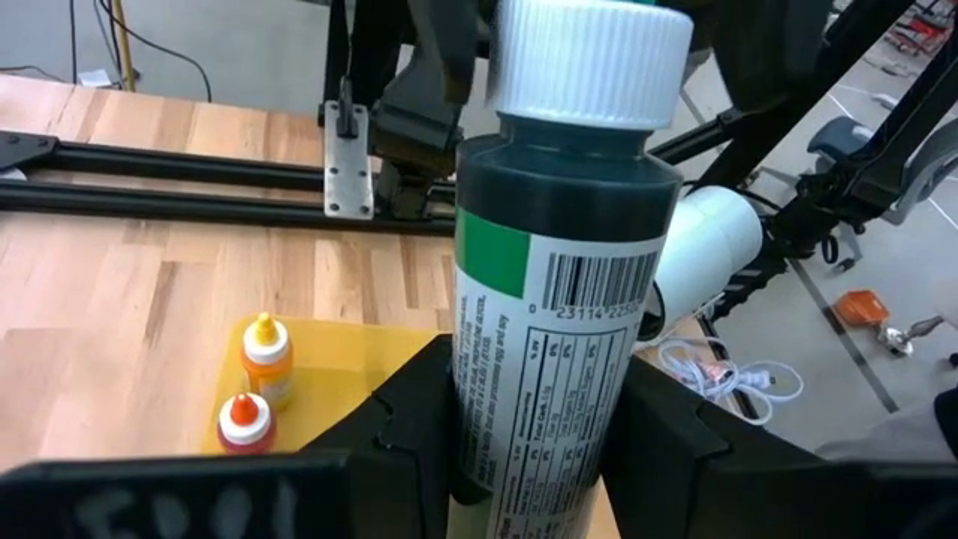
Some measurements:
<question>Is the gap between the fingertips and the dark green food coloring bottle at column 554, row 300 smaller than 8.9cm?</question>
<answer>Yep.</answer>
